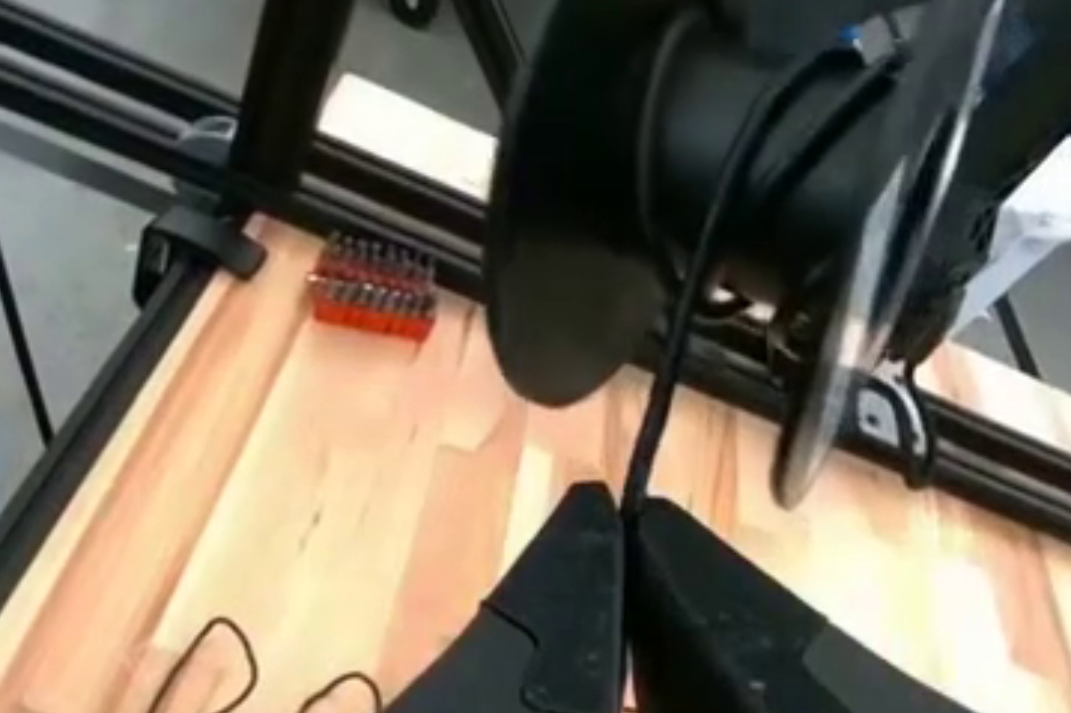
What's the minimum gripper opening that fits around the red bit holder at pixel (371, 281)? Roughly is fine. Say it as you would aloud.
Three inches
